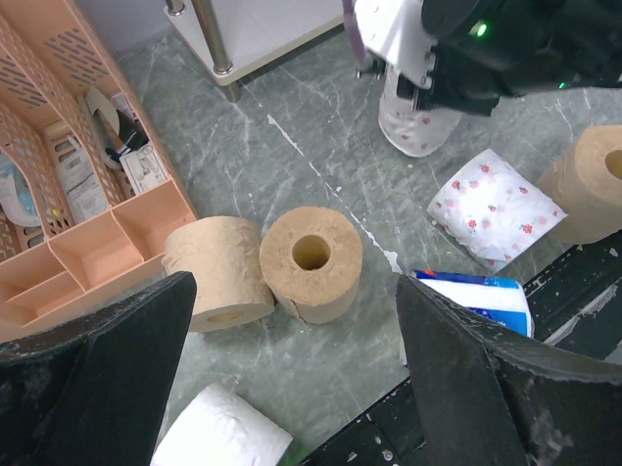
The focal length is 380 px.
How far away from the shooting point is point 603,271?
0.490m

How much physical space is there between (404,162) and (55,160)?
1.760 feet

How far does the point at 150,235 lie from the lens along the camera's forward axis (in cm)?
53.4

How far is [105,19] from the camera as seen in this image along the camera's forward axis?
2.085 feet

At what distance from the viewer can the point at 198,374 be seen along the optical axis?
0.468 meters

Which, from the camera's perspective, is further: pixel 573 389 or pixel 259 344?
pixel 259 344

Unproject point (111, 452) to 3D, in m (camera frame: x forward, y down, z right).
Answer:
(0.089, 0.052, -0.047)

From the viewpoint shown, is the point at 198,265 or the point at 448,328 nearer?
the point at 448,328

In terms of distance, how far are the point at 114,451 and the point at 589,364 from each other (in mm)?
102

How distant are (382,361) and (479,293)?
14.8 centimetres

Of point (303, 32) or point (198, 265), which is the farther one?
point (303, 32)

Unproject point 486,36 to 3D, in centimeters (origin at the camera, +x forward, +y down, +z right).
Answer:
(22.6, -11.6, 10.4)

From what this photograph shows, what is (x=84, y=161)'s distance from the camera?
57.3 cm

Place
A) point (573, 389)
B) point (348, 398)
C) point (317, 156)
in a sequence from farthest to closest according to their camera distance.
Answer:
1. point (317, 156)
2. point (348, 398)
3. point (573, 389)

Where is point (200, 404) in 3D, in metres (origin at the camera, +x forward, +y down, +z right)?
(0.368, 0.167, -0.107)

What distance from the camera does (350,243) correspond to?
412 millimetres

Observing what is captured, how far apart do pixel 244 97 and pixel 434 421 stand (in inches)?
24.08

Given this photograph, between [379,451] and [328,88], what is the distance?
0.526 meters

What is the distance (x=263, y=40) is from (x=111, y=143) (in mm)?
276

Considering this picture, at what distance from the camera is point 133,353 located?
0.099m

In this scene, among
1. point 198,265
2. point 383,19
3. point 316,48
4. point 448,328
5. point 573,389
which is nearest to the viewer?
point 573,389

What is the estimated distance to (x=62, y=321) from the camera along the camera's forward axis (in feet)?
1.609

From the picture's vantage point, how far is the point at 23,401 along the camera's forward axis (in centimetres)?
6.1
